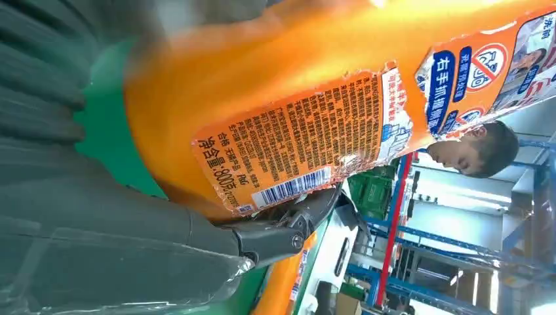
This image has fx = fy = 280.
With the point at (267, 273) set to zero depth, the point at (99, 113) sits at -33.4 centimetres.
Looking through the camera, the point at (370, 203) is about 262.5 centimetres away.
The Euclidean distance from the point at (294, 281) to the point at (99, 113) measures 43.3 centimetres.
